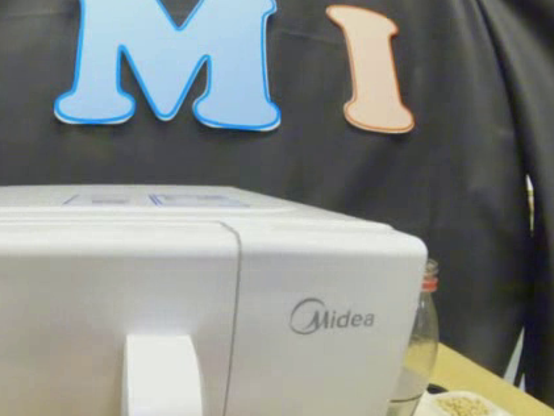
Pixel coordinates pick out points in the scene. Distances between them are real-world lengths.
Query: Tell me how far it is between point (294, 346) and point (63, 20). Reply in plain English.
Result: Looks like 63.7 centimetres.
Query: Which sits in front relative to the camera, point (103, 152) or point (0, 256)? Reply in plain English.
Result: The nearer one is point (0, 256).
Query: Farther one, point (294, 346) or point (257, 161)? Reply in plain English.
Result: Point (257, 161) is more distant.
